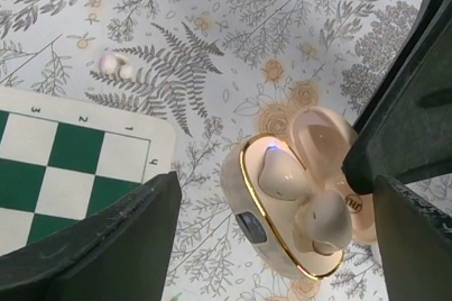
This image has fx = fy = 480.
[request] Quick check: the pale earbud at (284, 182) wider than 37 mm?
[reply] no
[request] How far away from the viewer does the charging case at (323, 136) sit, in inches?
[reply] 6.5 in
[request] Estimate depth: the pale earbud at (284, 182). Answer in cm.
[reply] 15.3 cm
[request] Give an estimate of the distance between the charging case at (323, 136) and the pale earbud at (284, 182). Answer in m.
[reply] 0.023 m
